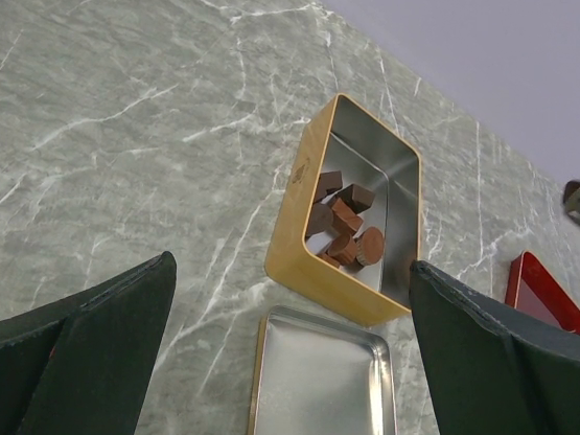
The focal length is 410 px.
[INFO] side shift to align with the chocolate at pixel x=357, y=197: 5.0 centimeters to the right
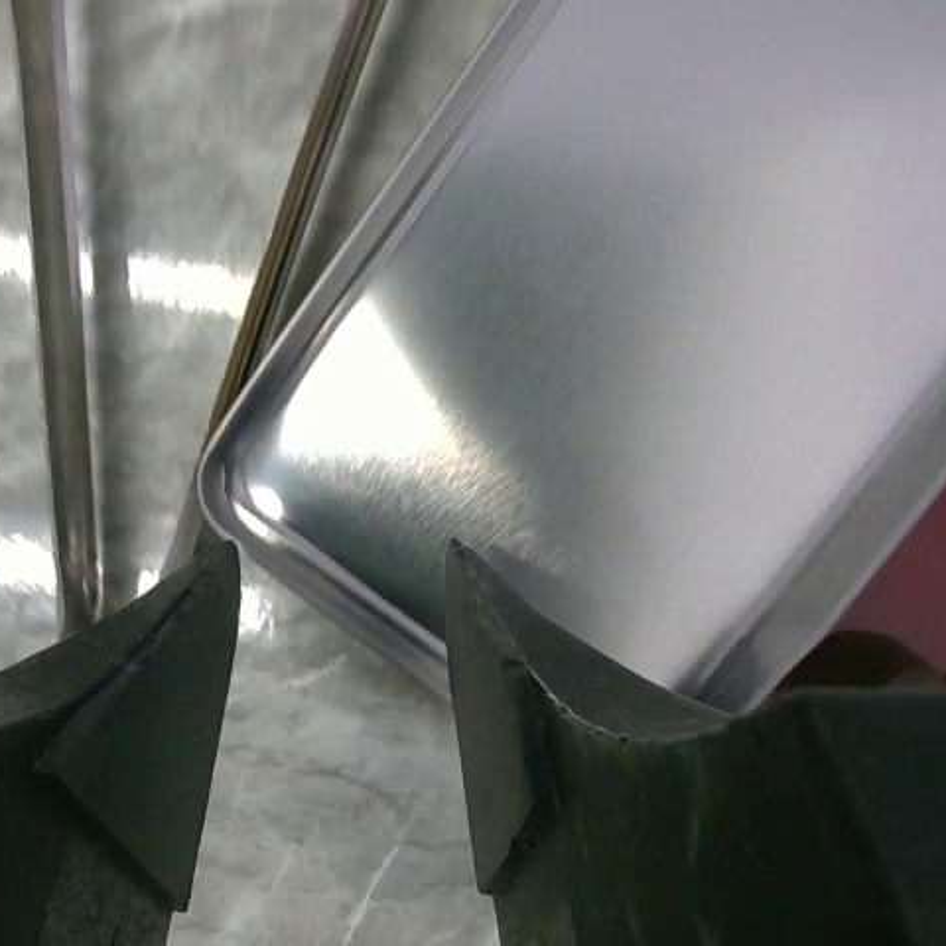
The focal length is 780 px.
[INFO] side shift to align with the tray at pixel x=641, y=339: 6.8 centimeters to the right
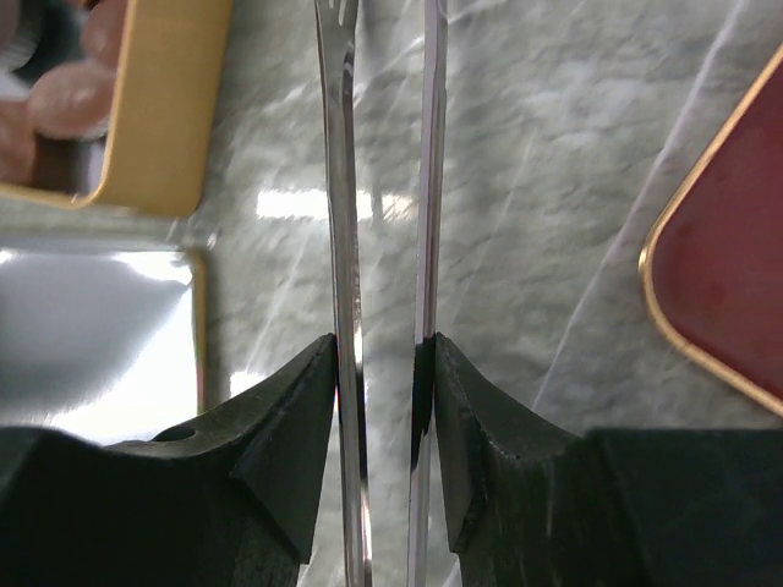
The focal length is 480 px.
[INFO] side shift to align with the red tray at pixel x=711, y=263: 11.1 centimeters to the right
